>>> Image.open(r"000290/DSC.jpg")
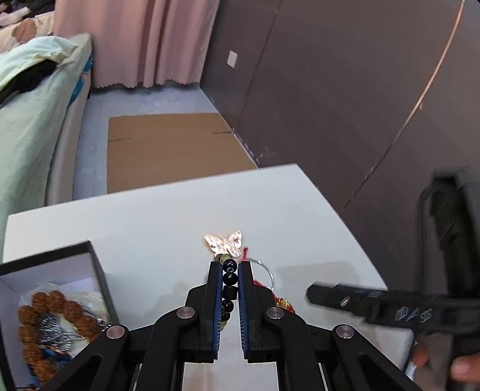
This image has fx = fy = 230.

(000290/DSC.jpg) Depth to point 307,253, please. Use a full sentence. Point 307,253 appears at a camera distance of 256 millimetres.
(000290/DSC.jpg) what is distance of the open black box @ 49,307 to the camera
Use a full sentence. The camera sees the open black box @ 49,307 at a depth of 114 millimetres.
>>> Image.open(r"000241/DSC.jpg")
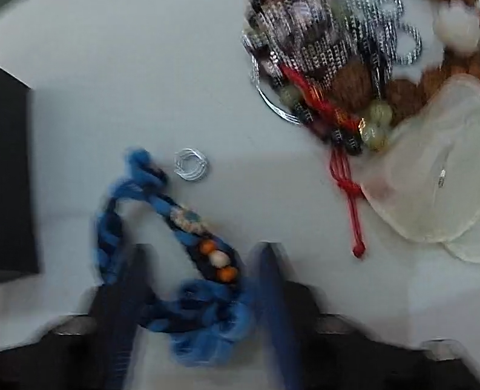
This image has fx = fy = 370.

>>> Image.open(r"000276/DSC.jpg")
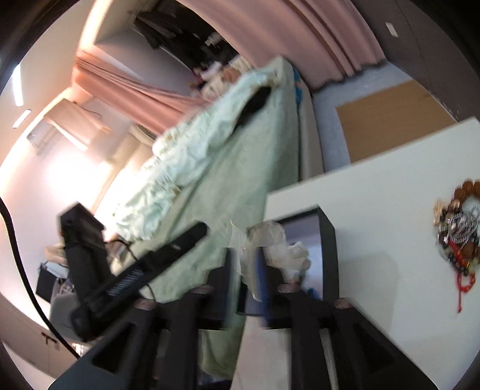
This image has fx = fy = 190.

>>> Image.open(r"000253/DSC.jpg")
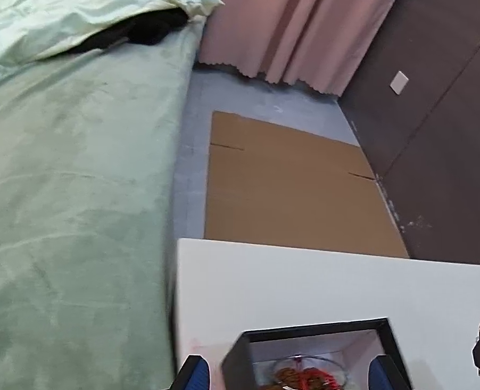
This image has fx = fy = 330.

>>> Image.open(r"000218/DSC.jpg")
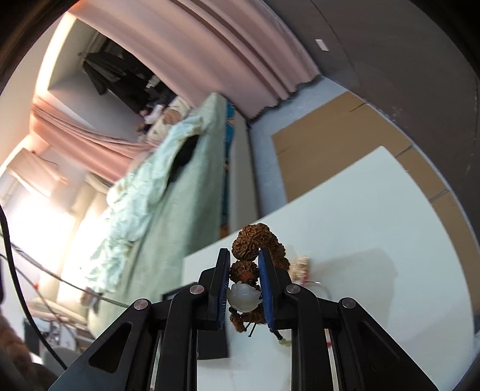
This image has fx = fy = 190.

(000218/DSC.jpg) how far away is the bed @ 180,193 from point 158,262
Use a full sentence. The straight-line distance between point 158,262 and the bed @ 180,193 is 253 millimetres.
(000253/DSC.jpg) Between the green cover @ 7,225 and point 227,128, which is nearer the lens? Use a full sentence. Point 227,128 and the green cover @ 7,225 differ in depth, and the closer of them is the green cover @ 7,225.
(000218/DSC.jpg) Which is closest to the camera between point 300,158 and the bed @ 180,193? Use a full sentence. Comparing point 300,158 with the bed @ 180,193, the nearer to the camera is the bed @ 180,193.
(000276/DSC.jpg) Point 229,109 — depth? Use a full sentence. Point 229,109 appears at a camera distance of 685 millimetres.
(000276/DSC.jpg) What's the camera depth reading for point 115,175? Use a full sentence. The distance from the camera to point 115,175 comes out to 1757 millimetres.
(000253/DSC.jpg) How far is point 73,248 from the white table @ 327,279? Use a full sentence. The direct distance between point 73,248 and the white table @ 327,279 works out to 211 millimetres.
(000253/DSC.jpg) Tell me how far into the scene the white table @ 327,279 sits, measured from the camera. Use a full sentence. The depth at the white table @ 327,279 is 268 millimetres.
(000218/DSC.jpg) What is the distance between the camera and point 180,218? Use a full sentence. Seen from the camera, point 180,218 lies at a depth of 522 millimetres.
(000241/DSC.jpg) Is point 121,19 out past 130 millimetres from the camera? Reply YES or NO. YES
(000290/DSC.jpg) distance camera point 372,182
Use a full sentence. Point 372,182 has a depth from the camera of 577 millimetres.
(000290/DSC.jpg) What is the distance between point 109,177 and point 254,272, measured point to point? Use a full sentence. From point 109,177 to point 254,272 it is 788 millimetres.
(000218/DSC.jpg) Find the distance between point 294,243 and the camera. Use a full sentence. Point 294,243 appears at a camera distance of 235 millimetres.
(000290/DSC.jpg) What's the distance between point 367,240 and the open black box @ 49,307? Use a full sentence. The segment joining point 367,240 and the open black box @ 49,307 has a length of 729 millimetres.
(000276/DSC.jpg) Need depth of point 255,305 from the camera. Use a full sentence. The estimated depth of point 255,305 from the camera is 190 millimetres.
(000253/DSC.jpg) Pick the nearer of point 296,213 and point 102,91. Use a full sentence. Of point 296,213 and point 102,91, the camera is closer to point 102,91.
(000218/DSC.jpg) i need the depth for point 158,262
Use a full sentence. Point 158,262 is at a depth of 481 millimetres.
